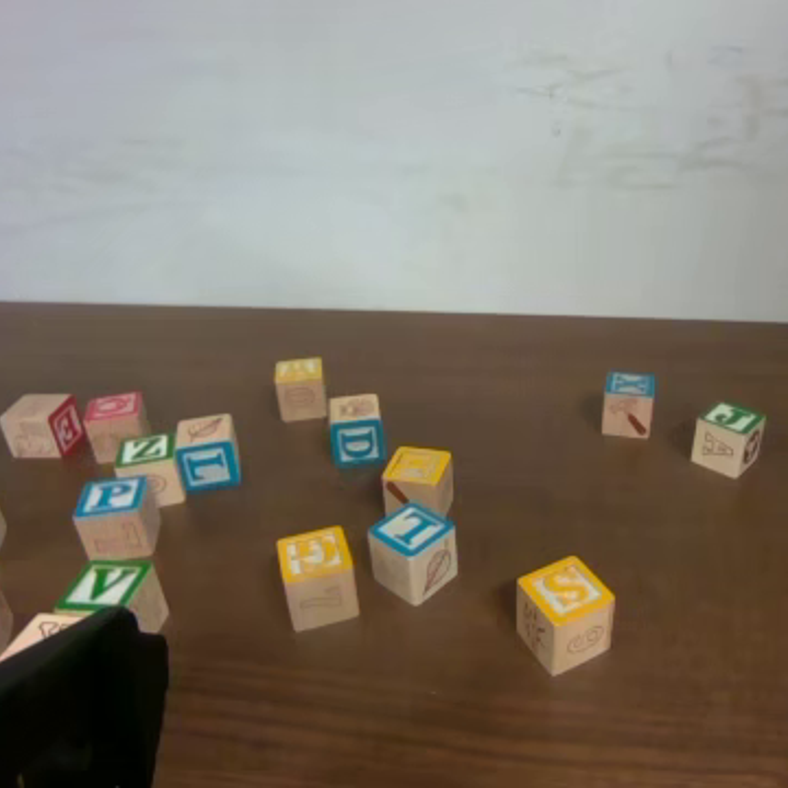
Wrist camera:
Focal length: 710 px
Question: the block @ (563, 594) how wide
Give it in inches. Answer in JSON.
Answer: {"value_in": 1.8}

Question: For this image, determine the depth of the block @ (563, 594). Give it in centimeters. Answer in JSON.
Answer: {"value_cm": 30.0}

